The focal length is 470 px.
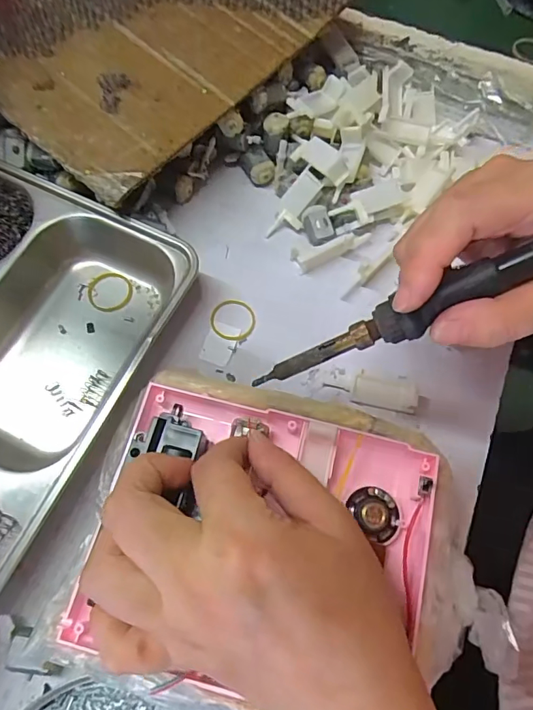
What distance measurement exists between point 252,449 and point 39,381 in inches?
6.24

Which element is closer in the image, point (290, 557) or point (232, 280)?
point (290, 557)

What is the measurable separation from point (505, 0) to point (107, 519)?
1.793 ft

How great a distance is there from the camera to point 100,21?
0.331m

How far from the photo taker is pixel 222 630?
0.546ft

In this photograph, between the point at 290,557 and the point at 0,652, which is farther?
the point at 0,652

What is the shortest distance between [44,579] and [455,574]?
22.4cm

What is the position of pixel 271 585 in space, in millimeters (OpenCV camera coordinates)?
(2, 80, 163)

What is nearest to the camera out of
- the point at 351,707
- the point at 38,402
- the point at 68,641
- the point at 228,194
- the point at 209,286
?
the point at 351,707

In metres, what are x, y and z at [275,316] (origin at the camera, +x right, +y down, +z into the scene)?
(0.006, -0.027, 0.325)

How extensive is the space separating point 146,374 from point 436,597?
205 mm

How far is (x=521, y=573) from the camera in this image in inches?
11.46

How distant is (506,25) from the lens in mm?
444

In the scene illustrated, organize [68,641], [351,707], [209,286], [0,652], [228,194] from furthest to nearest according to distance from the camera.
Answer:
1. [228,194]
2. [209,286]
3. [0,652]
4. [68,641]
5. [351,707]

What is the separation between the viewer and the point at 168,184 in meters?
0.349

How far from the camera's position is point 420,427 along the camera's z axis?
29.9cm

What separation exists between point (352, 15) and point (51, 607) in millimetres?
490

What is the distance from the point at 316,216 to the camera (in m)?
0.334

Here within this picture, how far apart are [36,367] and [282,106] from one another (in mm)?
254

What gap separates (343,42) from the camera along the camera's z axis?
0.392 metres

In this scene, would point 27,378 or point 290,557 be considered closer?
point 290,557

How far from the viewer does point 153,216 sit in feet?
1.088

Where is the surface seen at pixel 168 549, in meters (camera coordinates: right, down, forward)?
(-0.036, 0.072, 0.174)
